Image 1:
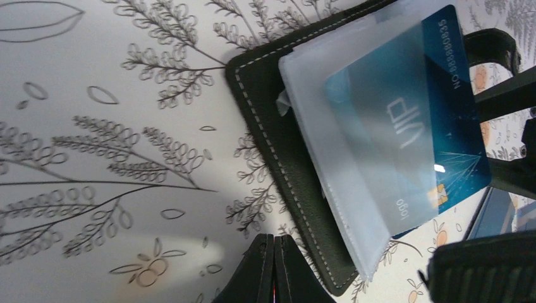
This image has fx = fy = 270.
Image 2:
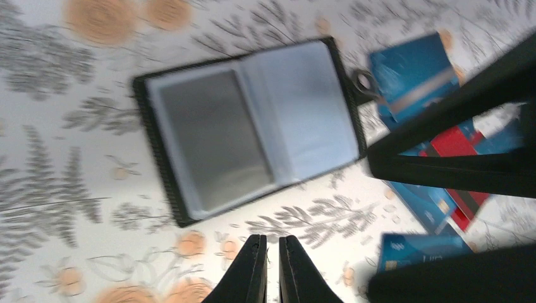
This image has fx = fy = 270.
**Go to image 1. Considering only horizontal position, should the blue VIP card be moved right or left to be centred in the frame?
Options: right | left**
left

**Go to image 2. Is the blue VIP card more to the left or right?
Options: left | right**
right

